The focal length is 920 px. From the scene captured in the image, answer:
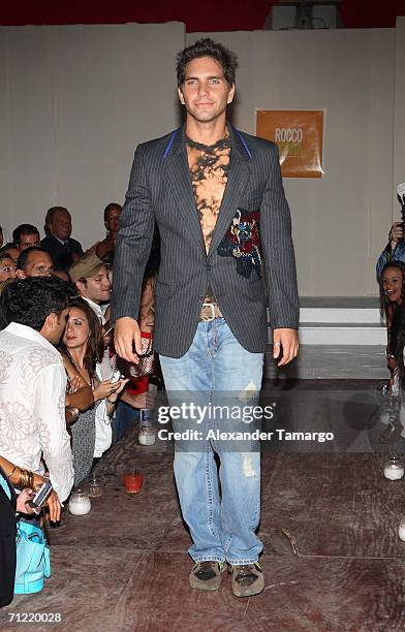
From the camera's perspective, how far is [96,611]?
9.55 feet

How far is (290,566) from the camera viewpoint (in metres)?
3.26

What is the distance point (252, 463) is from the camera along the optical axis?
2.93 meters

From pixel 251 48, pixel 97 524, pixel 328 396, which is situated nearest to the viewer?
pixel 97 524

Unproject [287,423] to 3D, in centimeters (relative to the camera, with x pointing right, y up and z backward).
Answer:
(53, -67, -577)

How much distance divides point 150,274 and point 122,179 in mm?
4972

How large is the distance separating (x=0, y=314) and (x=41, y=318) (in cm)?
35

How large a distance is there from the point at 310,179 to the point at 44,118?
3067mm

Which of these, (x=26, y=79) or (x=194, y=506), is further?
(x=26, y=79)

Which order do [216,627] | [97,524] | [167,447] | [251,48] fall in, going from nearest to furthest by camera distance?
[216,627], [97,524], [167,447], [251,48]

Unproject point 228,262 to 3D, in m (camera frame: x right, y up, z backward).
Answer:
(0.08, 0.17, -2.89)

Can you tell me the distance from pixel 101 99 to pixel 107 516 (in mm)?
7289

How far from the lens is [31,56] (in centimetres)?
1034

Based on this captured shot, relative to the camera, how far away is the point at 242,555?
299cm

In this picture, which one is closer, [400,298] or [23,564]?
[23,564]

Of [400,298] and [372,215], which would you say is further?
[372,215]

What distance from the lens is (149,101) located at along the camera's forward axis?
10336 mm

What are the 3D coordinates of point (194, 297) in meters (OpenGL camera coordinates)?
(-0.02, 0.06, -2.89)

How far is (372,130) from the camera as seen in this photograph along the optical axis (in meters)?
10.3

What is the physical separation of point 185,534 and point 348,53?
7.71 metres

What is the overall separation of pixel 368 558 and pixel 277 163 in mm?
1451

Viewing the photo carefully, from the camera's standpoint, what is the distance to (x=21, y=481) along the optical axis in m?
3.00

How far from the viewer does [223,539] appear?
3076 millimetres
